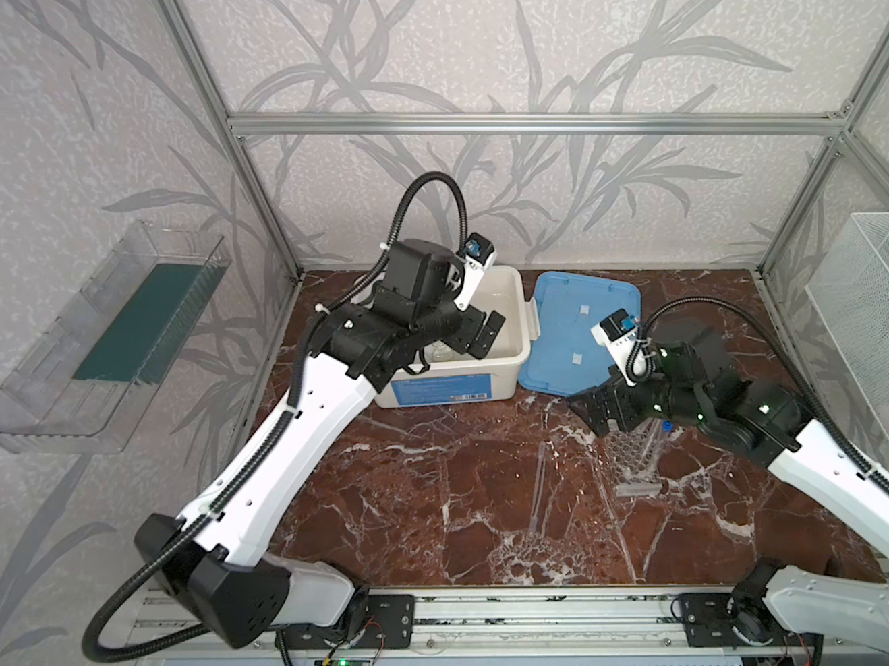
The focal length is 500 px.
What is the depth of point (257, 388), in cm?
107.4
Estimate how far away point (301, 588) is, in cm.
53.7
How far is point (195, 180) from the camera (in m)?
0.90
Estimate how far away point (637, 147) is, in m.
1.03
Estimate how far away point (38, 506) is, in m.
0.61
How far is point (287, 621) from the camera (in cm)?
74.6
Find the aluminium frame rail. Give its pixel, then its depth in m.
(239, 125), 0.955 m
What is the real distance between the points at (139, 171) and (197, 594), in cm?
67.0
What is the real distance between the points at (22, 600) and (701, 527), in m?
0.94
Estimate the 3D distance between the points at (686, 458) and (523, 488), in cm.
31.2
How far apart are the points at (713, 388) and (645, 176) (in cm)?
68.1
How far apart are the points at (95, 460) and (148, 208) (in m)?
0.38
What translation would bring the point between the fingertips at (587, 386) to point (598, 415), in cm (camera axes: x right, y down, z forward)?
-0.2, 2.1, -10.2
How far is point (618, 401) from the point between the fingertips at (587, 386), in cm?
10.8
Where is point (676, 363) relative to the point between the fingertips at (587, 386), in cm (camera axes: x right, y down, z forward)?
6.9, -5.3, -18.3
